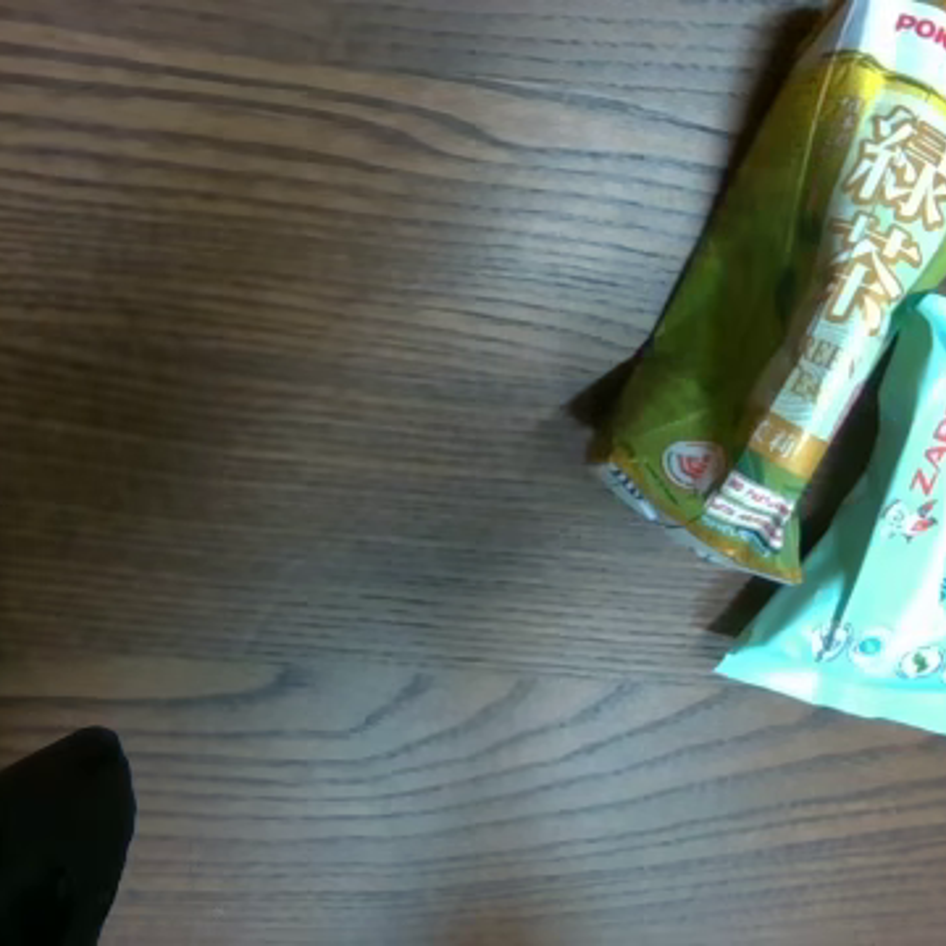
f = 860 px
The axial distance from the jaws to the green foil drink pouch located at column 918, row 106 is 11.7 cm.
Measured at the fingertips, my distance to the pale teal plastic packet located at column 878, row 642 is 16.3 cm.
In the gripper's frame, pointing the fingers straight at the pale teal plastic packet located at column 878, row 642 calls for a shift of 8.7 cm to the right and 7.1 cm down.
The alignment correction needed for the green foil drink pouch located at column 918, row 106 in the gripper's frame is 7.3 cm to the right and 6.4 cm up.
